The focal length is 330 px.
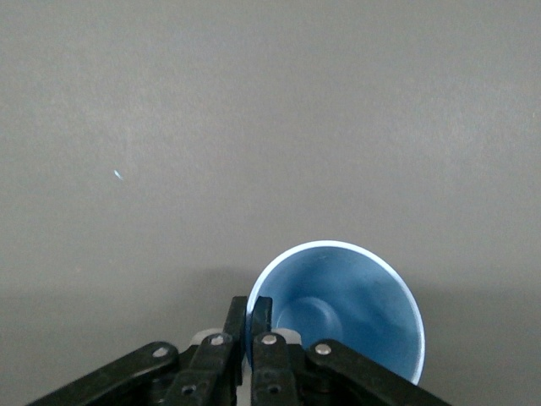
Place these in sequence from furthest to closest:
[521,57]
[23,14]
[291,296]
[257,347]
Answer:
[521,57] > [23,14] > [291,296] > [257,347]

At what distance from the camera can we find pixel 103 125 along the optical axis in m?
0.243

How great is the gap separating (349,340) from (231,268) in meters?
0.099

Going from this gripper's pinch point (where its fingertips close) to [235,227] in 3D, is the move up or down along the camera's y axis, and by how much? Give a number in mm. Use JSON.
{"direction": "up", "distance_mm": 46}

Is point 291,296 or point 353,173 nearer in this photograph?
point 291,296

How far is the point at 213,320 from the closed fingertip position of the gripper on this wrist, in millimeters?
95

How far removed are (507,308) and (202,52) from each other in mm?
315

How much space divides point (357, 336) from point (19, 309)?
0.242m

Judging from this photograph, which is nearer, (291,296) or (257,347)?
(257,347)

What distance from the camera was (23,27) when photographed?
0.784 ft

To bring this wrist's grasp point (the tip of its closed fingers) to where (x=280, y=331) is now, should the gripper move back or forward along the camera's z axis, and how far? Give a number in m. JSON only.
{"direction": "back", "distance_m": 0.032}

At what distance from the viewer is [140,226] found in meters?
0.245

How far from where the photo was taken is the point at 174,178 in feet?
0.809

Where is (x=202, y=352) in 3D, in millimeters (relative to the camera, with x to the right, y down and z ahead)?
(-24, 50, 111)

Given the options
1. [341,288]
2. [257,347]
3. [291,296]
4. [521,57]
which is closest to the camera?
[257,347]

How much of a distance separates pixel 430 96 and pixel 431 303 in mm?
165

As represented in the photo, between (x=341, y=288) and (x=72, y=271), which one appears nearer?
(x=341, y=288)

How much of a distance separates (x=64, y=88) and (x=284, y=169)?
17.4 centimetres

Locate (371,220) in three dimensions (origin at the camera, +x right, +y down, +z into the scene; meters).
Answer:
(0.077, 0.011, 0.256)

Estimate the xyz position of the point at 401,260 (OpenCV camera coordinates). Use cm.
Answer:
(10.1, 4.3, 25.8)

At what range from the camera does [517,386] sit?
0.867 feet

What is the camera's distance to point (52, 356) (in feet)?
0.792

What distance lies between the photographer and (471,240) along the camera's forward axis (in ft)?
0.857

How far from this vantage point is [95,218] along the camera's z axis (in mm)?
243

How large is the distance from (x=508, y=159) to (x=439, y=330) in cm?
14.9

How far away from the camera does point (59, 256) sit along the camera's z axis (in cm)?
24.1

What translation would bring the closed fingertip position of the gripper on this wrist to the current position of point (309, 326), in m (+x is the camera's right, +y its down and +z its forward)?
(0.036, 0.020, 0.061)
